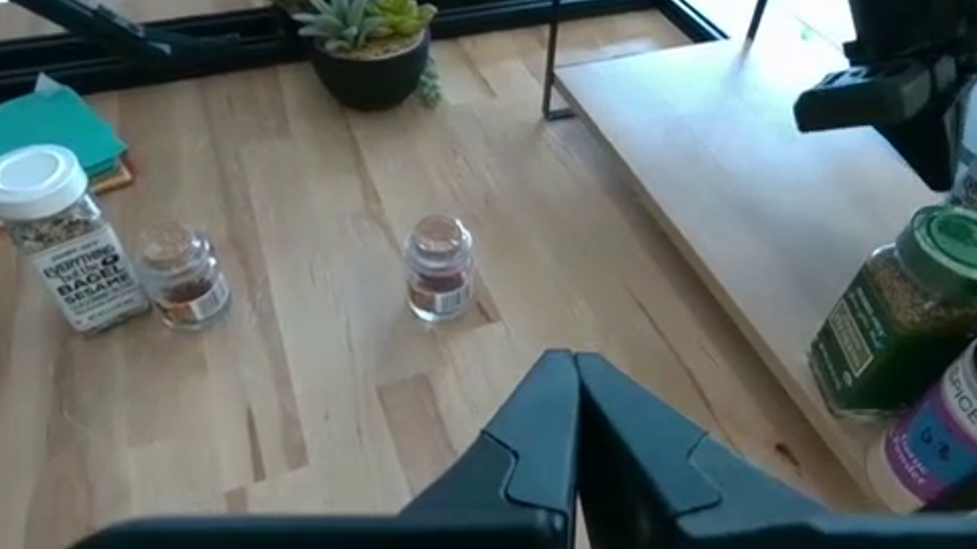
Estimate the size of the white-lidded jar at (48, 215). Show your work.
Real size ≈ 10.9 cm
Edges: (15, 150), (106, 327)
Apparent size = √((106 - 15)² + (327 - 150)²) = 199 px
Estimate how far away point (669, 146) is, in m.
0.471
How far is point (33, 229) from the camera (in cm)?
32.4
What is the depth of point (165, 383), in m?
0.368
